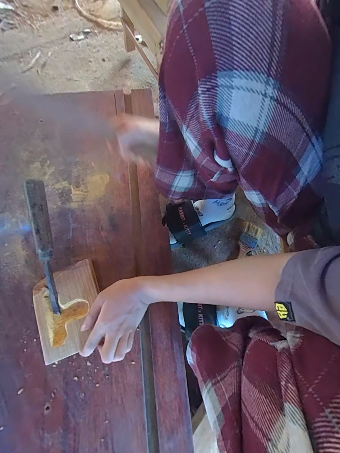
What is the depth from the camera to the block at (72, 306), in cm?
34.8
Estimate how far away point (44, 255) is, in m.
0.331
